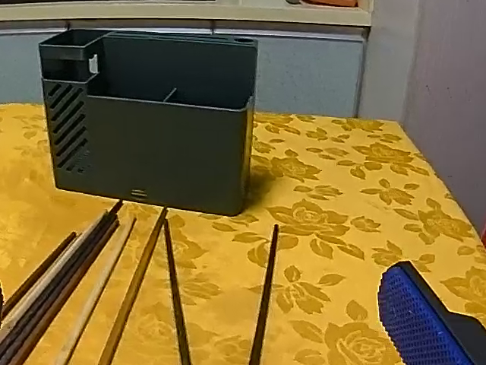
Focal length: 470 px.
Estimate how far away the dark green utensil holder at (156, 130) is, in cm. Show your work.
Physical size ≈ 17.5 cm
Edges: (141, 203), (149, 31)
Size in the image = √((149 − 141)² + (203 − 31)²) = 172 px
Distance = focal length × physical size / size in the image = 470 × 17.5 / 172 = 47.8 cm
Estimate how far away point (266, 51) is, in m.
1.126
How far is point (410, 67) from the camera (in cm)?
85.0
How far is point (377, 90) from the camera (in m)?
1.027
